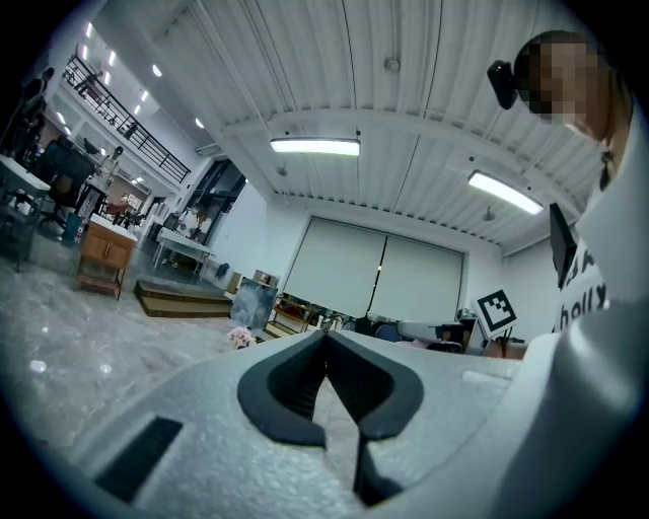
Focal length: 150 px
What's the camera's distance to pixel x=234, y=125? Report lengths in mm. Pixel x=234, y=125 sits about 1767 mm away.
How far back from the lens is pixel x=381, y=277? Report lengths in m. Its depth is about 2.906 m.
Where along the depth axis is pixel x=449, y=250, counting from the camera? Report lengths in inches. Maybe 109.7 in.
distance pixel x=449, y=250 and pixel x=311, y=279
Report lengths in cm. That's roughly 306.0 cm.
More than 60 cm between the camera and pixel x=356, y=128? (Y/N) Y
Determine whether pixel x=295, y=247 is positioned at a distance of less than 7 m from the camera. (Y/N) Y
